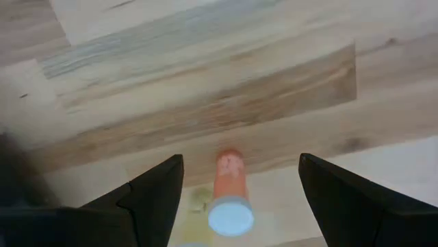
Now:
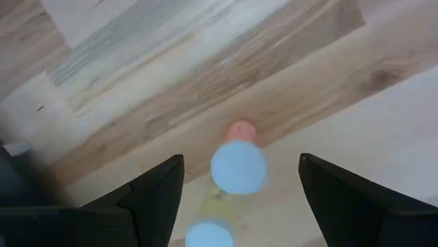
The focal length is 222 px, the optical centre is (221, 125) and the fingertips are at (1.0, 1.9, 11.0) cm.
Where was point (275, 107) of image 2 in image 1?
[265, 147]
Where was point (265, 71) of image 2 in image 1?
[265, 116]
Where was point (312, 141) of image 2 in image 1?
[290, 178]
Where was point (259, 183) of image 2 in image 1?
[245, 227]
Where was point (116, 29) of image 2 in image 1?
[127, 40]
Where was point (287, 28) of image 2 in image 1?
[294, 86]
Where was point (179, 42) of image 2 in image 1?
[191, 71]
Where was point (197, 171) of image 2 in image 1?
[186, 182]
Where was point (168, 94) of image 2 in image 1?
[169, 114]
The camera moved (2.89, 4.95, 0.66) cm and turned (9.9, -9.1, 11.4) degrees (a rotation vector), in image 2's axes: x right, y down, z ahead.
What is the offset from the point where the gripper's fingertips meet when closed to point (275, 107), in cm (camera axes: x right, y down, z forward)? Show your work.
Same point in image 1: (265, 147)
Lens distortion: small
Without the rotation = (265, 147) rotated by (-9.9, 9.1, -11.4) degrees = (313, 175)
Shift in y = 175 − 107 = 68 px
Pixels from centre = 175 − 125 = 50 px
Depth = (focal length × move down − pixels from centre × move ahead) / shift = (222 × 4.95 − 50 × 0.66) / 68 = (1098.9 − 33) / 68 = 1065.9 / 68 = 15.7 cm
Right of the camera = (x − centre x) × depth / focal length = (275 − 221) × 15.7 / 222 = 3.8 cm
Down from the camera = (y − centre y) × depth / focal length = (107 − 125) × 15.7 / 222 = -1.3 cm
Offset = (right, down, depth) − fingertips = (3.8, -1.3, 15.7) − (1.0, 1.9, 11.0) = (2.8, -3.2, 4.7) cm
Between the fingers? no
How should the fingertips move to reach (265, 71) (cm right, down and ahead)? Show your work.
Same point in image 1: (265, 116)
Lens distortion: small
Without the rotation = (265, 116) rotated by (-9.9, 9.1, -11.4) degrees = (304, 142)
Shift in y = 142 − 71 = 71 px
Pixels from centre = 142 − 125 = 17 px
Depth = (focal length × move down − pixels from centre × move ahead) / shift = (222 × 4.95 − 17 × 0.66) / 71 = (1098.9 − 11.22) / 71 = 1087.68 / 71 = 15.3 cm
Right of the camera = (x − centre x) × depth / focal length = (265 − 221) × 15.3 / 222 = 3.0 cm
Down from the camera = (y − centre y) × depth / focal length = (71 − 125) × 15.3 / 222 = -3.7 cm
Offset = (right, down, depth) − fingertips = (3.0, -3.7, 15.3) − (1.0, 1.9, 11.0) = (2.0, -5.6, 4.3) cm
Between the fingers? no
